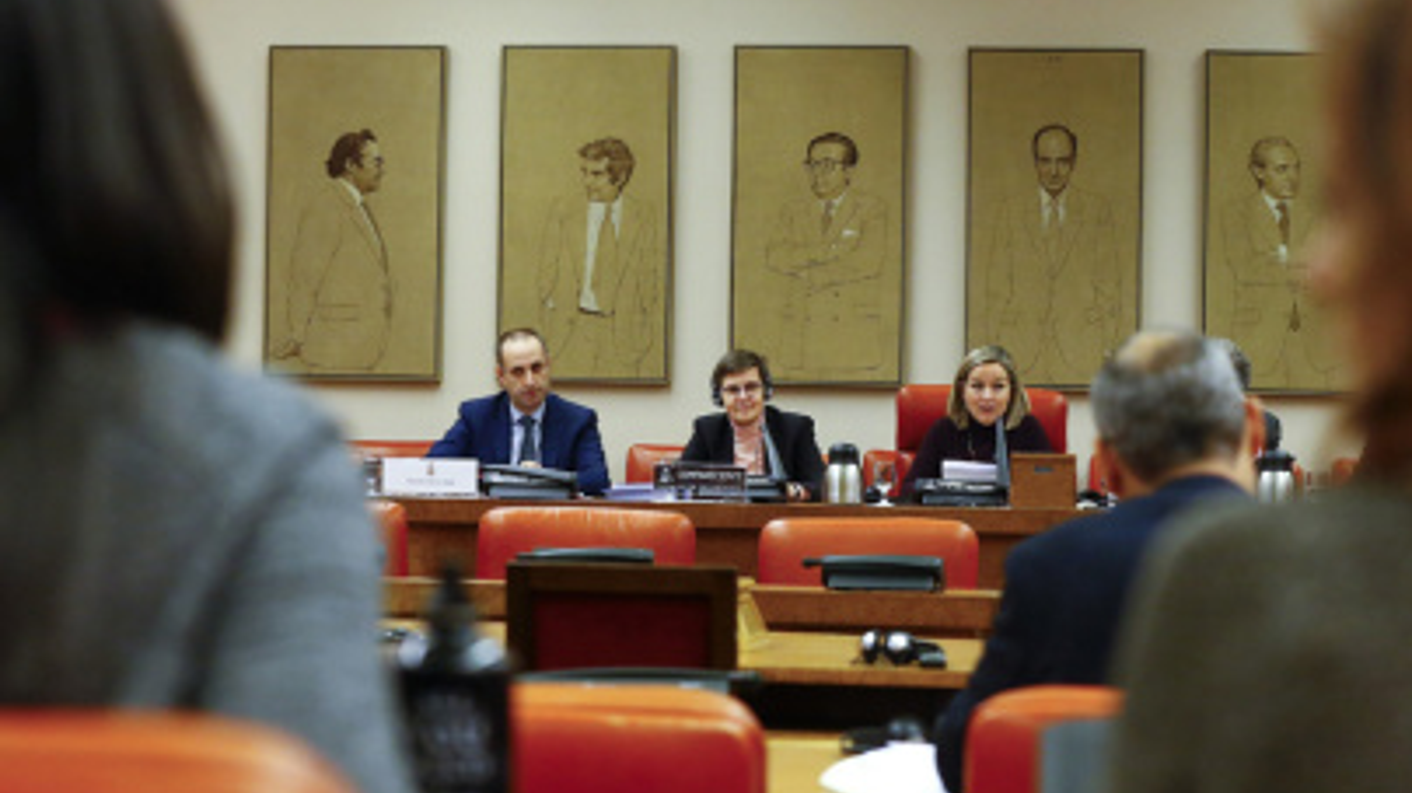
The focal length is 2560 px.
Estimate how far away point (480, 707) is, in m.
3.200
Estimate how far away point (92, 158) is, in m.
2.944
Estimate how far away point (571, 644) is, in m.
5.603
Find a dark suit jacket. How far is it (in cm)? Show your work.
Pixel: (1064, 606)
Opposite edges: (938, 770), (1186, 476)
Span in the image = sqrt((1186 - 938)**2 + (770 - 476)**2) = 385 px
True span ~ 71.9 cm
Depth = focal length * true span / span in the image = 2560 * 71.9 / 385 = 478.1 cm
